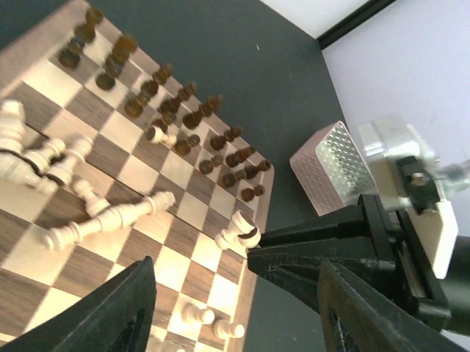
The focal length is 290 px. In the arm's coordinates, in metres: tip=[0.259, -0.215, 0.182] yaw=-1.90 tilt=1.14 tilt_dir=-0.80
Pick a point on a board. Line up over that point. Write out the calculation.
Board: at (42, 281)
Where the gripper would land: (82, 301)
Gap right in the image ≈ -0.026 m
Gap up in the image ≈ 0.009 m
Image right, in the arm's axes = (cos(yaw), sin(yaw)) = (cos(-1.90), sin(-1.90)) = (-0.323, -0.946)
Image up, in the arm's axes = (-sin(yaw), cos(yaw)) = (0.946, -0.323)
Move = gap right · image right + gap up · image up = -0.026 · (-0.323, -0.946) + 0.009 · (0.946, -0.323) = (0.017, 0.022) m
New position = tip + move = (0.259, -0.215) + (0.017, 0.022) = (0.276, -0.193) m
Distance to move = √(0.017² + 0.022²) = 0.028 m
Lined up before the move (within 0.02 m)? 0.028 ≥ 0.02, so no
